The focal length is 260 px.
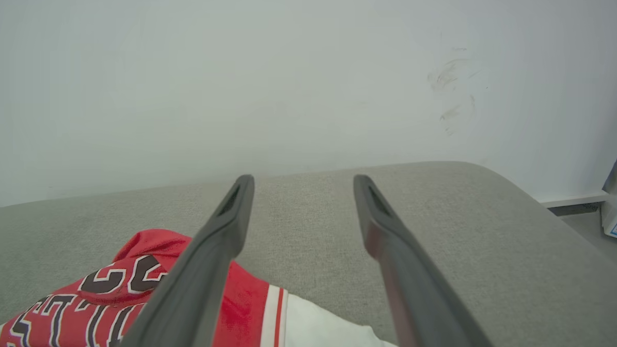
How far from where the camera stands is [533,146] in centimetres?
65.2

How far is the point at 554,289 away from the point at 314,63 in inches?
20.38

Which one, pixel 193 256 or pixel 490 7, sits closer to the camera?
pixel 193 256

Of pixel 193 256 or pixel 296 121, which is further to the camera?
pixel 296 121

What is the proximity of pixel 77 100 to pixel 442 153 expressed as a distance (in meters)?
0.913

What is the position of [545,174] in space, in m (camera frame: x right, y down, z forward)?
(0.654, 0.002, 0.694)

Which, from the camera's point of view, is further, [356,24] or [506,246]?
[356,24]

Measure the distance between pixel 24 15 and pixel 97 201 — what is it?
44.9 cm

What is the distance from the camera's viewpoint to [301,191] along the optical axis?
1.350 ft

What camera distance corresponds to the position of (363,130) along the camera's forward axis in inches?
24.41

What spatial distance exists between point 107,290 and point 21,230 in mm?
338

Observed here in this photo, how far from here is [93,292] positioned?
226 mm

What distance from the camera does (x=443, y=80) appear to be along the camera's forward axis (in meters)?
0.569

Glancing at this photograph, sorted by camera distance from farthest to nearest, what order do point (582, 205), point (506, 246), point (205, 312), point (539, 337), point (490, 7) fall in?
1. point (582, 205)
2. point (490, 7)
3. point (506, 246)
4. point (539, 337)
5. point (205, 312)

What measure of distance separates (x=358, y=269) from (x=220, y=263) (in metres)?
0.224

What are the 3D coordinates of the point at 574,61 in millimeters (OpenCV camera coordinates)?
(606, -255, 552)

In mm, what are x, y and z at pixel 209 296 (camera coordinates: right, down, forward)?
(-26, 33, 67)

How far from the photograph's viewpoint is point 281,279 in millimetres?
266

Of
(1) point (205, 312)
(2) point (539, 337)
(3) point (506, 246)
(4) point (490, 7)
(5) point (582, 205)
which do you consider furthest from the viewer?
(5) point (582, 205)

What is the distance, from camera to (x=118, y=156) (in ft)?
2.103

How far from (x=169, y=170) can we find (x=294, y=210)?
466 millimetres

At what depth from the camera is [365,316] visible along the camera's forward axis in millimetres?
228

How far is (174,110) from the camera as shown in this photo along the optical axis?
586 mm
